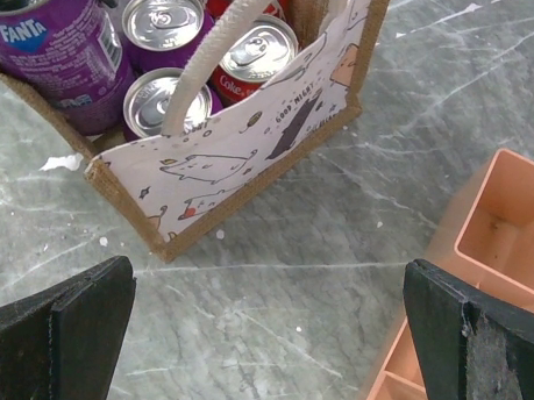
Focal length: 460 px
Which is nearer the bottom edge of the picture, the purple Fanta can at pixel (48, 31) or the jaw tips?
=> the jaw tips
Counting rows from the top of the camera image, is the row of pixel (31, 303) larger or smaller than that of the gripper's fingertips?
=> larger
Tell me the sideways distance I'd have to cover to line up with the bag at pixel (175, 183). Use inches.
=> 2.6 in left
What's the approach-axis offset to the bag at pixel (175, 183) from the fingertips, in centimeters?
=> 11.1 cm
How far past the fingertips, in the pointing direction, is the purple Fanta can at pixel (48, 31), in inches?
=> 4.8 in
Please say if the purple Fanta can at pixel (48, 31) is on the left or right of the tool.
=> left
